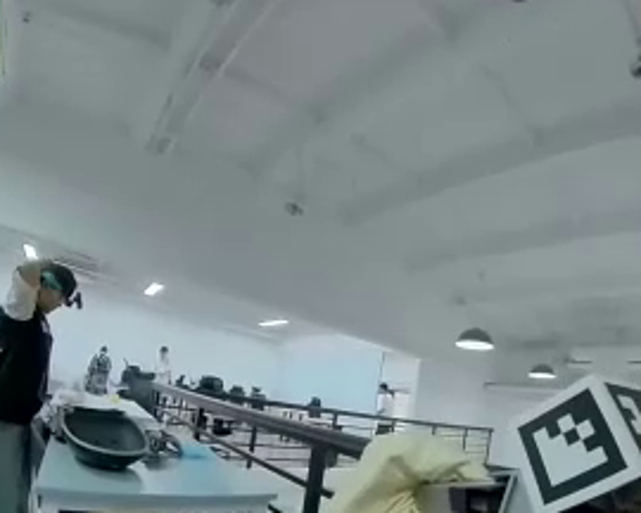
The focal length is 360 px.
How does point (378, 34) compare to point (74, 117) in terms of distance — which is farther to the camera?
point (74, 117)

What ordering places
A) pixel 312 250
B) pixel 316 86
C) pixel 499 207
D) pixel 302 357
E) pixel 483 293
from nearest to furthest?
pixel 316 86 < pixel 499 207 < pixel 312 250 < pixel 483 293 < pixel 302 357

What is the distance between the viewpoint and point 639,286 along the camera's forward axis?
3850 millimetres

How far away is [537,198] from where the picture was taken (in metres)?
3.674

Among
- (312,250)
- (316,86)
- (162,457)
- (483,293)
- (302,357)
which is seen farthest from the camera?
(302,357)

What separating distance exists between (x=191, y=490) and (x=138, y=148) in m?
3.618

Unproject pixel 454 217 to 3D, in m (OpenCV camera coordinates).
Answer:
(1.656, -0.540, 4.395)

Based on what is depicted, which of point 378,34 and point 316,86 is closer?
point 378,34

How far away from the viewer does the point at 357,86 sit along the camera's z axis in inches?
118.87

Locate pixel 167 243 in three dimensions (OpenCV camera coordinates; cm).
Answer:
(-161.0, -18.1, 378.0)

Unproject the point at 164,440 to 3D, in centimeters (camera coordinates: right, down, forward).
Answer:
(-73.1, 79.1, 142.5)

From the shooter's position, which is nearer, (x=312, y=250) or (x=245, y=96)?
(x=245, y=96)

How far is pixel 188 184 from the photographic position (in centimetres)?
397.2

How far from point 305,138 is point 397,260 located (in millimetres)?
2582

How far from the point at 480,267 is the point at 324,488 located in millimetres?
4645

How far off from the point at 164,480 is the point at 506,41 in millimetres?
3168

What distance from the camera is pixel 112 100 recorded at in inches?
124.96

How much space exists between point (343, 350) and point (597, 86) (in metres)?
5.106

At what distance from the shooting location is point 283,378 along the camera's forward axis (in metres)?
6.343

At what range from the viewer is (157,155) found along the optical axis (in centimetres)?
381.3

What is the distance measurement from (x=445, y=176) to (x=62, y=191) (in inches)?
149.68

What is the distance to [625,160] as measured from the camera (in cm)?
277.5

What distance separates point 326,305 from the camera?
4810 millimetres
